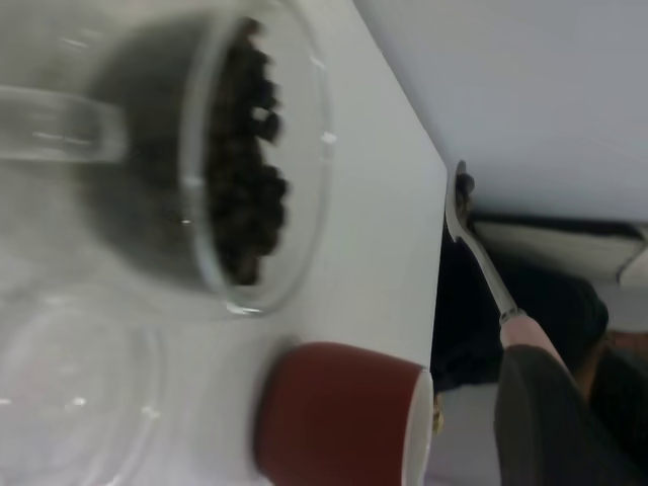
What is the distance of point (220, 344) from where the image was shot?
31.6 cm

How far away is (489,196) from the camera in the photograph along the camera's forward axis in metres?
1.093

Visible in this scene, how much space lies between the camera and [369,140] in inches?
21.53

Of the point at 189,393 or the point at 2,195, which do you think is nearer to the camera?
the point at 2,195

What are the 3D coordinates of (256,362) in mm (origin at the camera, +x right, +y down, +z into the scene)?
(-43, 65, 358)

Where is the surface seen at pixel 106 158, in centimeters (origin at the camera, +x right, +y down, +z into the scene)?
(-5.1, -2.1, 14.2)

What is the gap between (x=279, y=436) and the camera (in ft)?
1.133

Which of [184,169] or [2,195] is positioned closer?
[184,169]

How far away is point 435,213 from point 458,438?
1.013 meters

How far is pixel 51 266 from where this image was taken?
0.204 meters

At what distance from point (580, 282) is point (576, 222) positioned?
185 mm

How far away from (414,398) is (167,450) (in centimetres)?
13.2

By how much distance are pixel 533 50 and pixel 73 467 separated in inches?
21.20

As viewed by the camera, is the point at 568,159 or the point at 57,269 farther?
the point at 568,159

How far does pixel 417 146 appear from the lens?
0.750 metres

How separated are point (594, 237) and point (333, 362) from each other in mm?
1008

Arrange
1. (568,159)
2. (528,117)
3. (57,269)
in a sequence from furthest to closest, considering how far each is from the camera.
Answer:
(568,159)
(528,117)
(57,269)

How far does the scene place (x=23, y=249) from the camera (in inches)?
7.59

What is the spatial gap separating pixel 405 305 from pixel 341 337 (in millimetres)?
247

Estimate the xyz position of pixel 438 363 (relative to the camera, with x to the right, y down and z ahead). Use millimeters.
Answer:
(244, 258, 1407)

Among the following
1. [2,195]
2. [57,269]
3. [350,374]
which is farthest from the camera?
[350,374]

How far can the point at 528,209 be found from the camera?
1.142 metres

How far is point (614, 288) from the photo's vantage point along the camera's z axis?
138.0 centimetres
